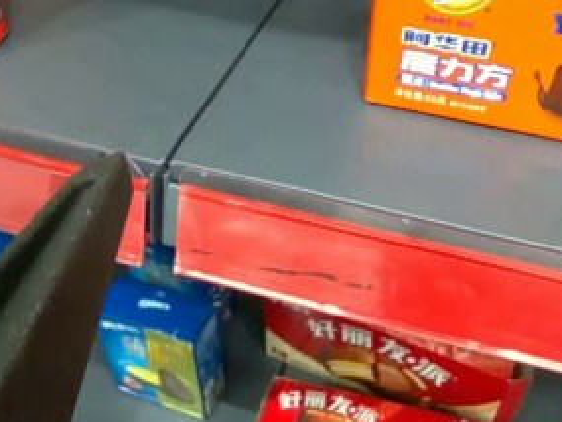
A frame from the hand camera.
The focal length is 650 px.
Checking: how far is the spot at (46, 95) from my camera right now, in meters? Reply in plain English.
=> The spot at (46, 95) is at a depth of 0.326 m.
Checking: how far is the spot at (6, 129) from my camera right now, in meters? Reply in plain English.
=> The spot at (6, 129) is at a depth of 0.307 m.
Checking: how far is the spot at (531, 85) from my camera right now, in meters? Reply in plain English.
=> The spot at (531, 85) is at a depth of 0.289 m.
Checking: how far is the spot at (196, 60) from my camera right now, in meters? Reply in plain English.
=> The spot at (196, 60) is at a depth of 0.349 m.
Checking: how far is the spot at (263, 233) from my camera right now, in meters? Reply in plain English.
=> The spot at (263, 233) is at a depth of 0.288 m.
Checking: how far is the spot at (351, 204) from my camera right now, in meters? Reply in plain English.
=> The spot at (351, 204) is at a depth of 0.275 m.
